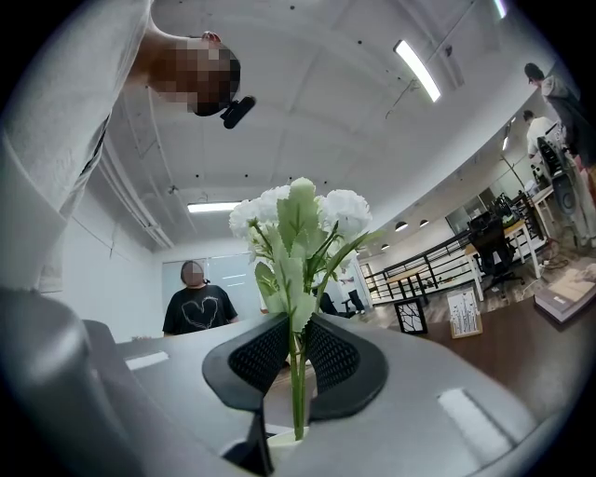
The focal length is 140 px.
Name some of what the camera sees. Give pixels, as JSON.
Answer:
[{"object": "black shirt", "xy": [197, 306]}]

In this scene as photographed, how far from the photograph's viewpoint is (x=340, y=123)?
7.146 feet

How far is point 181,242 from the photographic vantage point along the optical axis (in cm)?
279.2

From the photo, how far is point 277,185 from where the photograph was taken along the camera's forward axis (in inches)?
129.65

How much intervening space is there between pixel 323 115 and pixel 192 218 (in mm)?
3673

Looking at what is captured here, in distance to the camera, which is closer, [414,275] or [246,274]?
[414,275]

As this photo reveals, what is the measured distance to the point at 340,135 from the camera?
2433 mm

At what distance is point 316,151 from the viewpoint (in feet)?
8.843

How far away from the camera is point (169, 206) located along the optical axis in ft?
8.120

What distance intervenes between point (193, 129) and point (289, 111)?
1599mm

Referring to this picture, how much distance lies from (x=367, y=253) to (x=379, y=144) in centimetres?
424.9

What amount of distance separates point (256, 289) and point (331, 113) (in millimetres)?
3818

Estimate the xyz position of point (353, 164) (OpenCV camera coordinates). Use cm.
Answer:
(141.3, -198.3, 319.8)

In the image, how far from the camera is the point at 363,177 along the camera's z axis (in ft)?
12.036

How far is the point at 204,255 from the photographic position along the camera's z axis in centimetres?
290.0

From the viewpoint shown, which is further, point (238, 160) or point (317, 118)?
point (238, 160)

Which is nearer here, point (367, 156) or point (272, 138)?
point (272, 138)

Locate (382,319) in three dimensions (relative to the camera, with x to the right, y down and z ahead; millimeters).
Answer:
(1808, 1657, 2542)
